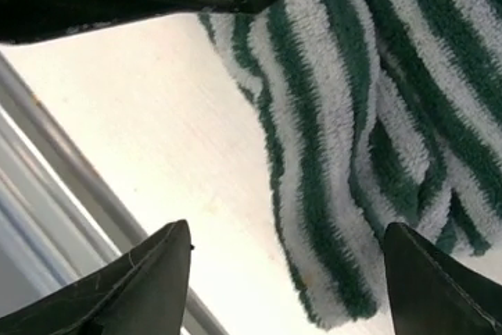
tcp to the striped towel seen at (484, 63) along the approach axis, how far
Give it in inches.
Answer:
1.3 inches.
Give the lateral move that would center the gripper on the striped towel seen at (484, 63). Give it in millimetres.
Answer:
Right by 52 millimetres.
